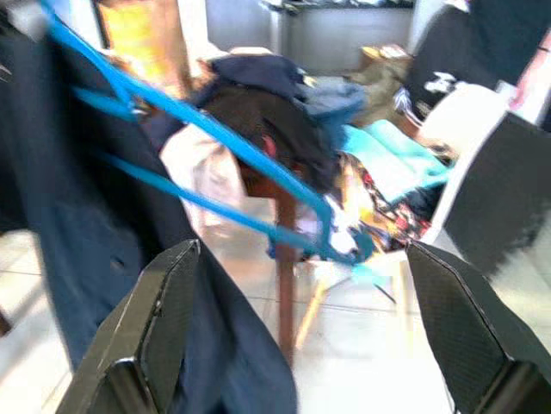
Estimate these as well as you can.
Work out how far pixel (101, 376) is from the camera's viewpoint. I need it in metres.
0.065 metres

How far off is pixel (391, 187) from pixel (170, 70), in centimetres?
71.8 centimetres

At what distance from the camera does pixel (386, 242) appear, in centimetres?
82.5 centimetres

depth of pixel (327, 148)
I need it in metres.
0.806 metres

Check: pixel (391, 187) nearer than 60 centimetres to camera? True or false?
false

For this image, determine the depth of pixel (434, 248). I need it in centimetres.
10.0 centimetres

